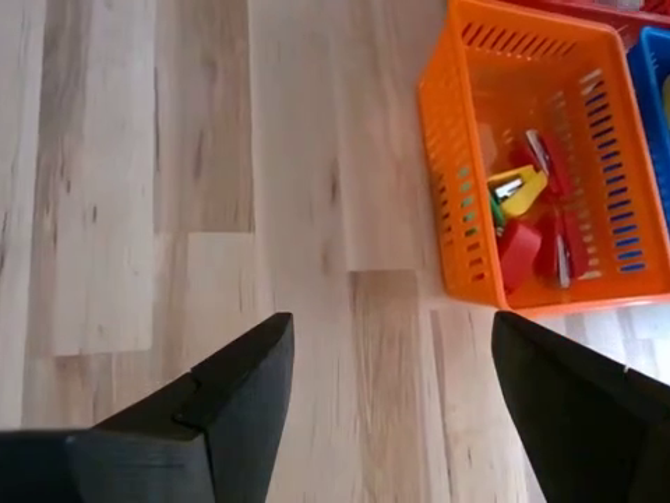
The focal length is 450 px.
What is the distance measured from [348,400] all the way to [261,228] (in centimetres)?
9.0

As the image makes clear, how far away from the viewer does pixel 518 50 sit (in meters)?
0.246

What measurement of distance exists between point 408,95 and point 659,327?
22.2 cm

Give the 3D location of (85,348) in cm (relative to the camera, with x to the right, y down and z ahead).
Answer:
(-9.7, 3.8, 18.1)

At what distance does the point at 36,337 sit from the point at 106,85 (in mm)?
111

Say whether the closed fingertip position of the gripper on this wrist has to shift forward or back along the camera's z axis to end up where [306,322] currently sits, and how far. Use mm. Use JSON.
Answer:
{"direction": "forward", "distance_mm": 103}

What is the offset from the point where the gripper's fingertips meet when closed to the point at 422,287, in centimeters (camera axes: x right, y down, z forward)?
(3.0, 0.0, 12.6)

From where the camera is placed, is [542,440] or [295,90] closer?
[542,440]

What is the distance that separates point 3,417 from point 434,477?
181 mm

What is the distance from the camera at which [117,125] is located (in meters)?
0.204

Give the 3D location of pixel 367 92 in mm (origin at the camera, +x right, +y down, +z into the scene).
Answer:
(19, -88, 250)

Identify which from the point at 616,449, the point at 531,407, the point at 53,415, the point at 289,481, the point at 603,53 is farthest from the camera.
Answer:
the point at 603,53

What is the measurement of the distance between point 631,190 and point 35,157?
0.285 meters

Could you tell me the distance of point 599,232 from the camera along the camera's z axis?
247 millimetres

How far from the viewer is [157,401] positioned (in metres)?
0.066

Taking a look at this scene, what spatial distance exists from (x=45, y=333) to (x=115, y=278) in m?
0.031

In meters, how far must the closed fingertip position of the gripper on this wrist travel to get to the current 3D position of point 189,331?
0.117

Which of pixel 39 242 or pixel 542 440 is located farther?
pixel 39 242

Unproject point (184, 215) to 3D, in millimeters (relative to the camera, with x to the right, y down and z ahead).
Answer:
(-66, -16, 204)

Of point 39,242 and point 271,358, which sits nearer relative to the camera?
point 271,358

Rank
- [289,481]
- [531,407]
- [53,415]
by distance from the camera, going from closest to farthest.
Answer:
[531,407] < [53,415] < [289,481]

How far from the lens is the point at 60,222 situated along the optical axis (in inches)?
7.41

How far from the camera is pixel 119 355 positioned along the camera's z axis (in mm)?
184

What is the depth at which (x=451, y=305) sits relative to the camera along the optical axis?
0.781 ft

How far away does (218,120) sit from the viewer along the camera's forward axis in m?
0.219

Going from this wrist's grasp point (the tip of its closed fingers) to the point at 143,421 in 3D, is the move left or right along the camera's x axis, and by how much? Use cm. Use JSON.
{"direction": "left", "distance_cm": 4.2}

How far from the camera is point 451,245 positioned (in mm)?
227
